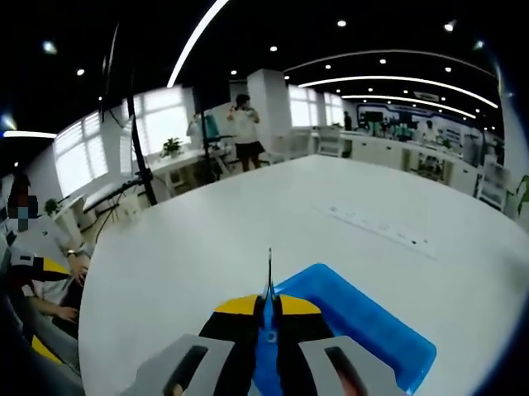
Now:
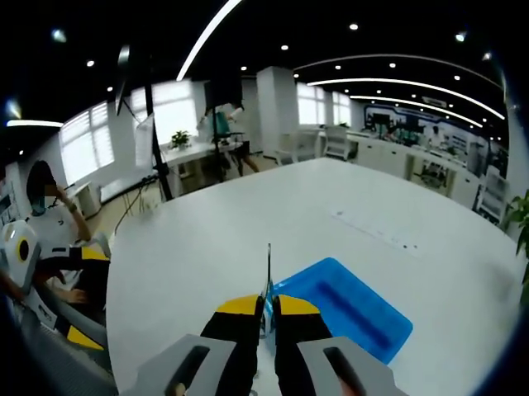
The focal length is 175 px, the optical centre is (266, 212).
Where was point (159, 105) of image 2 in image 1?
[151, 113]
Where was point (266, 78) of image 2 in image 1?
[257, 81]
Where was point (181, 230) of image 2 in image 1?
[157, 236]
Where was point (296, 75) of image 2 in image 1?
[286, 77]
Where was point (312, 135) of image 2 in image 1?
[305, 136]
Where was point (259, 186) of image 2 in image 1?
[246, 186]
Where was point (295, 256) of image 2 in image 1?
[281, 263]
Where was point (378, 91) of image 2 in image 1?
[370, 90]
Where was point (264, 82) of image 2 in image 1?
[255, 85]
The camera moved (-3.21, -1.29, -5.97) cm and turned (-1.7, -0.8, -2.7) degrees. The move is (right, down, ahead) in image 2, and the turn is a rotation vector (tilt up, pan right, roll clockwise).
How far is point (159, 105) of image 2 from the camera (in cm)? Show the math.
In image 1: (151, 113)
Lens distortion: too large to triangulate
Depth by eye: about 296.0 cm
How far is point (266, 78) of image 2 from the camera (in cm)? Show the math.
In image 1: (257, 81)
Lens distortion: too large to triangulate
Depth by eye: about 321.0 cm
